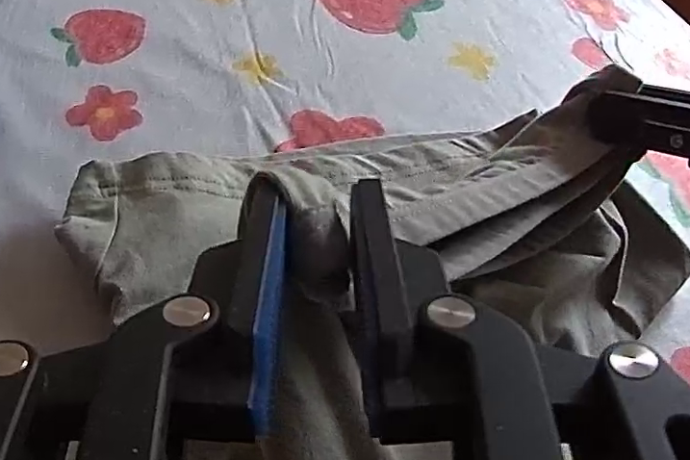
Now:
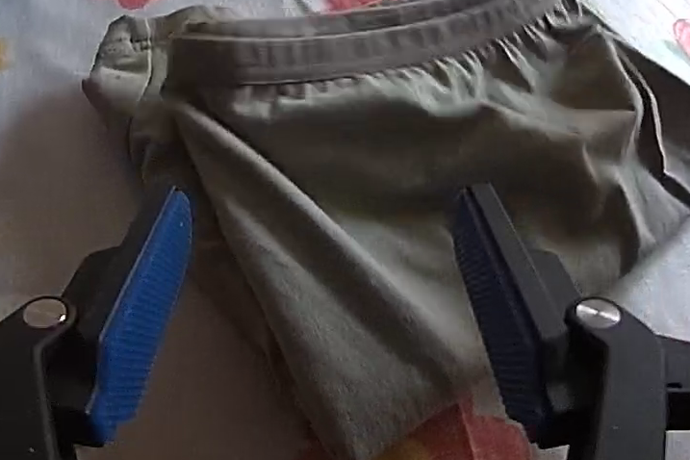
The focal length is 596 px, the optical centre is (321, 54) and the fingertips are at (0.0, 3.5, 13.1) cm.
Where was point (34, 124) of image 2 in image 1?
[12, 257]
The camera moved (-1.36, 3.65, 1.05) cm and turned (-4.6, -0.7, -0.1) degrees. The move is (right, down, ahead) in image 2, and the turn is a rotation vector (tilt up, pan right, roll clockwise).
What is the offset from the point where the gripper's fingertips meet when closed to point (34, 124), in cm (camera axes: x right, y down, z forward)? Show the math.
In image 1: (12, 257)
Lens distortion: too large to triangulate
Depth by eye ~ 18.9 cm
Right of the camera ~ -10.0 cm
Down from the camera ~ 2.4 cm
Offset = (right, down, depth) - fingertips = (-10.0, 2.4, 18.9) - (0.0, 3.5, 13.1) = (-10.0, -1.1, 5.8) cm
Between the fingers? no
